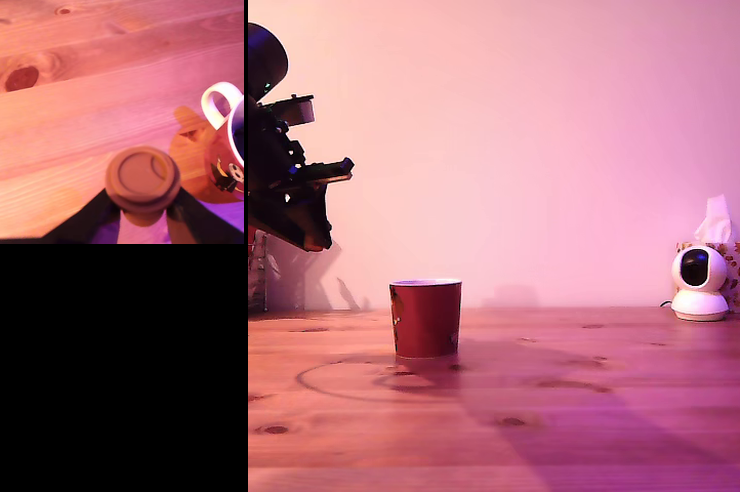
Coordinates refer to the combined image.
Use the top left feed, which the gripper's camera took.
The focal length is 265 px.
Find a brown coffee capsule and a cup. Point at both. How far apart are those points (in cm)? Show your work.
Brown coffee capsule: pixel (143, 178), depth ≈ 10.4 cm
Cup: pixel (235, 166), depth ≈ 19.3 cm
Offset in the image plane ≈ 7.1 cm
Depth offset = 19.3 − 10.4 = 8.9 cm
Straight-line distance = √(offset in the image plane² + depth offset²) = √(7.1² + 8.9²) = 11.4 cm
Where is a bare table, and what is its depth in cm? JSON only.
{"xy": [88, 102], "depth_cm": 28.4}
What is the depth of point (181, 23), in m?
0.332
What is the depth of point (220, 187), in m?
0.246
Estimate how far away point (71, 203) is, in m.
0.244
